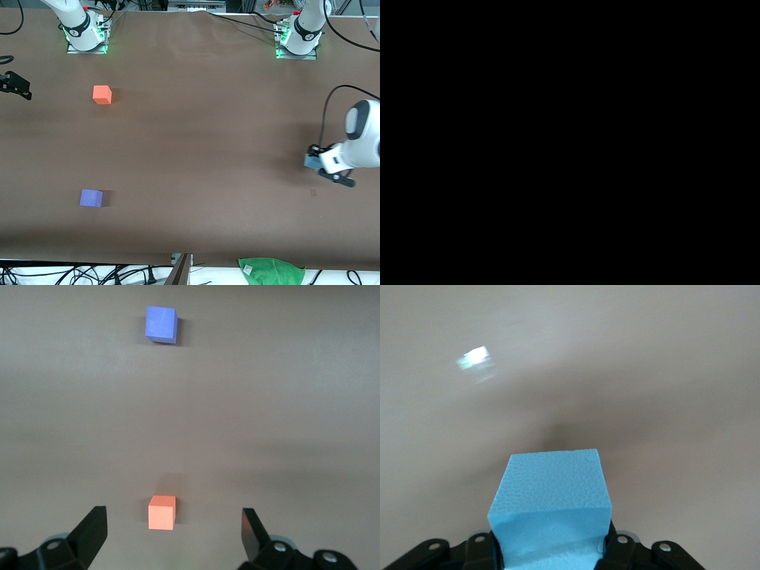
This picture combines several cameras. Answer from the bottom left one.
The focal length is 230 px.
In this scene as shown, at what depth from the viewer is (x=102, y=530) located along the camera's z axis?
0.147m

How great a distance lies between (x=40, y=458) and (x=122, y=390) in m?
0.291

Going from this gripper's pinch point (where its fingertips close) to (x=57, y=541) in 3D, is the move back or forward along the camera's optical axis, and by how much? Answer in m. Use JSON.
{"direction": "back", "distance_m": 0.032}

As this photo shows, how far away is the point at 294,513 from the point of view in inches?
24.05

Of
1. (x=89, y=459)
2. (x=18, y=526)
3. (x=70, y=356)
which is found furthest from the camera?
(x=18, y=526)

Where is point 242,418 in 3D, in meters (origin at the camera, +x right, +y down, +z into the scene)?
(0.127, -0.025, 0.571)

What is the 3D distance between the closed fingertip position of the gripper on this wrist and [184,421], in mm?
421

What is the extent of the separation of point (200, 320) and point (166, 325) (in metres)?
0.096

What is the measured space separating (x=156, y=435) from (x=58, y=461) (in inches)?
10.80

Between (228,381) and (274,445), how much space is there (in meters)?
0.200

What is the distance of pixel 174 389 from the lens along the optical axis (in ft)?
1.853

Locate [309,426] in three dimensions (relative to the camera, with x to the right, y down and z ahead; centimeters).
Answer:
(29.4, -0.5, 56.9)

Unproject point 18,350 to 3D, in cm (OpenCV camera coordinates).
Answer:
(-42.4, -19.3, 55.9)

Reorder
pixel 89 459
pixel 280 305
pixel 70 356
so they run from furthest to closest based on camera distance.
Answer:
pixel 89 459 → pixel 70 356 → pixel 280 305

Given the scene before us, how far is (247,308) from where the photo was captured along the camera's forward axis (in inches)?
20.74

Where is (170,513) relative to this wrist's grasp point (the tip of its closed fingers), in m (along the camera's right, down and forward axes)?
(-0.040, 0.147, 0.396)

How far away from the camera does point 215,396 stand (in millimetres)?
564

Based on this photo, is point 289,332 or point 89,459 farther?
point 89,459

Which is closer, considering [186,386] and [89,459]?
[186,386]

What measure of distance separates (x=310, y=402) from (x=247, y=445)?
185mm

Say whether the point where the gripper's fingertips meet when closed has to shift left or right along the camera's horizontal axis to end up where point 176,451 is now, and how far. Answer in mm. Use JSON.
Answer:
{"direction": "left", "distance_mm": 29}

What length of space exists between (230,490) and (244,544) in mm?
479

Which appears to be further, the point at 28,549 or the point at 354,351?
the point at 28,549

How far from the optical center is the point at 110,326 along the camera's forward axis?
54.3 centimetres

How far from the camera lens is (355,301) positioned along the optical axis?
51.7cm

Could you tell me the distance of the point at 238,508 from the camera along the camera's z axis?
61.4cm

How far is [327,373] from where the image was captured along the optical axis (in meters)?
0.546
